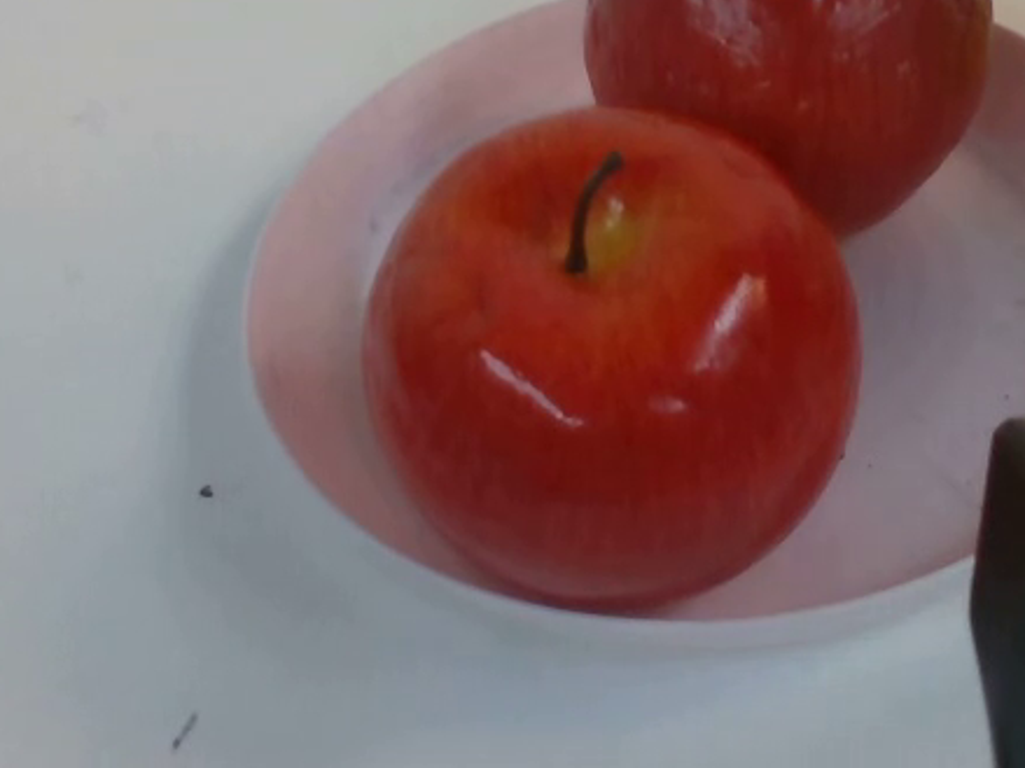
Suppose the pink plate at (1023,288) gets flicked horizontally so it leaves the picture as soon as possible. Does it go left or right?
right
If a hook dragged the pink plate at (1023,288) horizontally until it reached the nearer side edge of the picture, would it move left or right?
right
